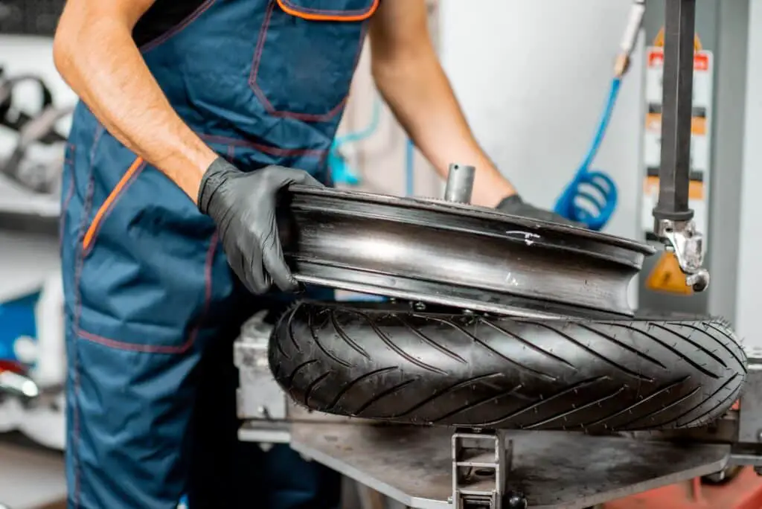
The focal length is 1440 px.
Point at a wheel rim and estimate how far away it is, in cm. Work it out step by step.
Position in the image: (455, 256)
Opposite edges: (282, 228), (638, 271)
Span in the image = √((638 − 282)² + (271 − 228)²) = 359 px
Real span ≈ 44.3 cm
Distance = focal length × real span ÷ span in the image = 1440 × 44.3 ÷ 359 = 177.7 cm
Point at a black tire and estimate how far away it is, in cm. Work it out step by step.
Position in the image: (506, 368)
Opposite edges: (270, 360), (742, 379)
Span in the image = √((742 − 270)² + (379 − 360)²) = 472 px
Real span ≈ 57.6 cm
Distance = focal length × real span ÷ span in the image = 1440 × 57.6 ÷ 472 = 175.7 cm
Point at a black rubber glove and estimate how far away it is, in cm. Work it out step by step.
Position in the image: (250, 220)
Opposite edges: (224, 159), (268, 289)
Span in the image = √((268 − 224)² + (289 − 159)²) = 137 px
Real span ≈ 17.2 cm
Distance = focal length × real span ÷ span in the image = 1440 × 17.2 ÷ 137 = 180.8 cm
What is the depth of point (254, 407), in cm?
210.2
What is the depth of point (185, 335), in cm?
219.6
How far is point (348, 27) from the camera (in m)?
2.208
